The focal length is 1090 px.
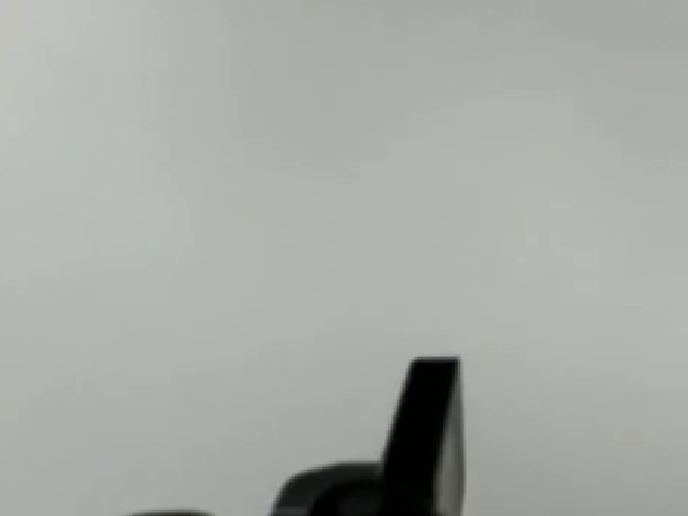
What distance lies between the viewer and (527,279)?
531mm

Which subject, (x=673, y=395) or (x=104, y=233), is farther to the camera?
(x=104, y=233)

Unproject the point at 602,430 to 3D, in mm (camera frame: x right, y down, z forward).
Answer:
(126, 85, 519)

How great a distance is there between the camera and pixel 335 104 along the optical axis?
1.833 feet

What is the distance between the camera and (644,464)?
51.3cm

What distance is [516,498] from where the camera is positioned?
0.53 meters

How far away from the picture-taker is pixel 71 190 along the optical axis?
23.29 inches

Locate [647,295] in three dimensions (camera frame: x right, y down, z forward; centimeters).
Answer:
(14.7, 1.8, 51.5)

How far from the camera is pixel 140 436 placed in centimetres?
57.8

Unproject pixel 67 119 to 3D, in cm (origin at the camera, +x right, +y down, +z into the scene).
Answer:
(-13.7, -7.0, 59.4)

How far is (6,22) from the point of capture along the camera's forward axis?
604 millimetres

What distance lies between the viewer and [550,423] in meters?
0.53

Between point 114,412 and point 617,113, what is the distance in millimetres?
294

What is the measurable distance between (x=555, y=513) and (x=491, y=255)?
0.430 ft

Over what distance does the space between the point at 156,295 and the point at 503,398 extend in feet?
0.60

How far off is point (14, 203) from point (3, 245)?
0.072 ft

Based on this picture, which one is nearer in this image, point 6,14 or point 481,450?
point 481,450

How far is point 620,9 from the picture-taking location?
20.67 inches

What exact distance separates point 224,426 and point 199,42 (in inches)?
7.67

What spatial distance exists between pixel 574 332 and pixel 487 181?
8.7 cm
